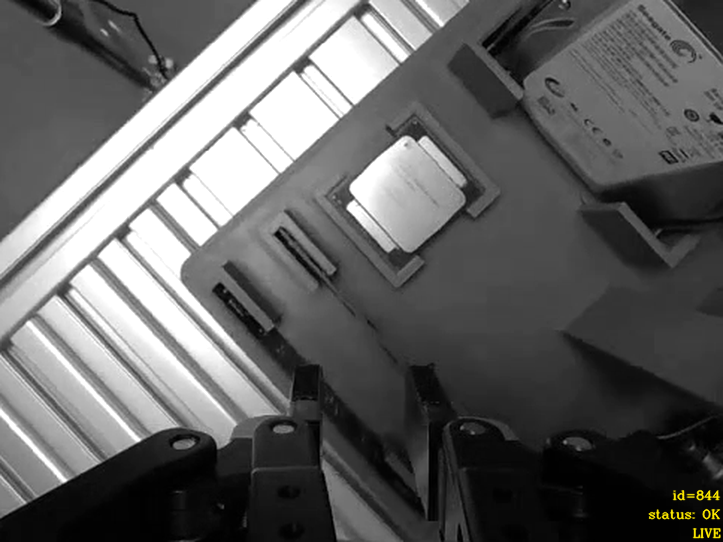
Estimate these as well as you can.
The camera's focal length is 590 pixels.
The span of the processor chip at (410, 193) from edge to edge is 4.4 centimeters.
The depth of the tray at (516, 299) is 27.6 centimeters.
